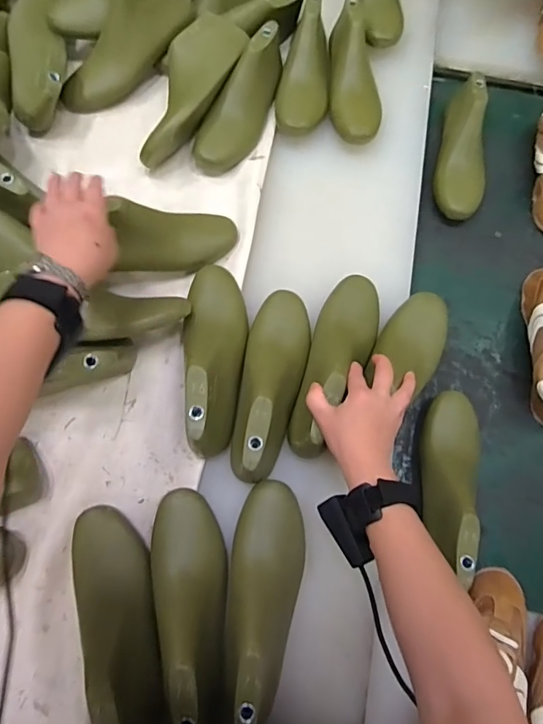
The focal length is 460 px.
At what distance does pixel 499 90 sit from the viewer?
0.83 metres

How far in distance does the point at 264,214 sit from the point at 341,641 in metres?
0.56

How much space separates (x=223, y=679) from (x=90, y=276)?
0.42 metres

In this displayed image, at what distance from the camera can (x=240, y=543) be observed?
0.51 metres

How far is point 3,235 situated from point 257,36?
0.46 m

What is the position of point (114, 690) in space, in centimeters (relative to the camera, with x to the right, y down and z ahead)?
(-14.5, 30.4, 42.3)

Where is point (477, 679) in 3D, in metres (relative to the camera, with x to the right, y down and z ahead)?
(0.139, 0.215, 0.309)

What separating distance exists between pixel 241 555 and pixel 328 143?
60.5cm

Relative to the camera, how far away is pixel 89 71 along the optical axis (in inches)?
27.89

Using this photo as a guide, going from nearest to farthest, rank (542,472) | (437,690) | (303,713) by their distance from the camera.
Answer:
(437,690) < (303,713) < (542,472)

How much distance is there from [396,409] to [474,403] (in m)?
0.22

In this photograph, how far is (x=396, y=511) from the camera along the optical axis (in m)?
0.41

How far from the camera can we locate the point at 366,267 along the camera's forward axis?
0.66m

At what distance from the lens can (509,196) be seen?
0.75 m

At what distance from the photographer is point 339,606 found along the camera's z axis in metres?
0.53

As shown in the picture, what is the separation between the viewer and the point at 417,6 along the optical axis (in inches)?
31.43

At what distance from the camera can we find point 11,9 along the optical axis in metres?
0.72

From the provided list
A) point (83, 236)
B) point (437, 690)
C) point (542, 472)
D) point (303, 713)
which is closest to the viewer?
point (437, 690)

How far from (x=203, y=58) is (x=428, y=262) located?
1.444 ft

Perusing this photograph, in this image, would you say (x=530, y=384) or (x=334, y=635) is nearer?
(x=334, y=635)

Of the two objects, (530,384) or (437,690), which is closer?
(437,690)

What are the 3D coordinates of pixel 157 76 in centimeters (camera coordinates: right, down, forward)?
(-18.7, -46.7, 75.0)

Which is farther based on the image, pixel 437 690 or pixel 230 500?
pixel 230 500
